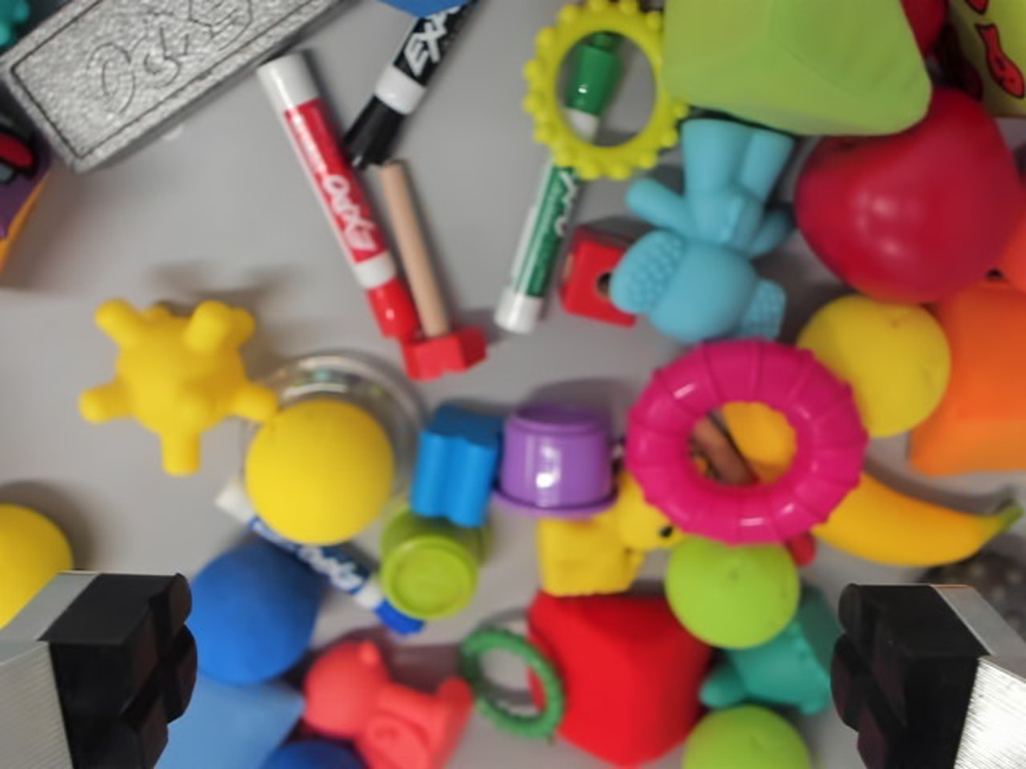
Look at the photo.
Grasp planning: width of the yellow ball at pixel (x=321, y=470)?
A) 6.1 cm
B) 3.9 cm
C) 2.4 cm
A)

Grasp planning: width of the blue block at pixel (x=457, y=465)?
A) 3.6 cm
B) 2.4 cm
A)

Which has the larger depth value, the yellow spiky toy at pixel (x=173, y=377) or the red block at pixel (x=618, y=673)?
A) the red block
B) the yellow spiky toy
A)

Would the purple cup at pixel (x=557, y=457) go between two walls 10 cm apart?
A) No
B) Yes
B)

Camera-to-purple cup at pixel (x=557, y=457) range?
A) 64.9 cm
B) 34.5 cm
B)

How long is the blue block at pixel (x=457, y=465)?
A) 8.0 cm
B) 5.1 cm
B)

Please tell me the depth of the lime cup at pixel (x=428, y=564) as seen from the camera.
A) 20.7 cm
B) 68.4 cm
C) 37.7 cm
C)

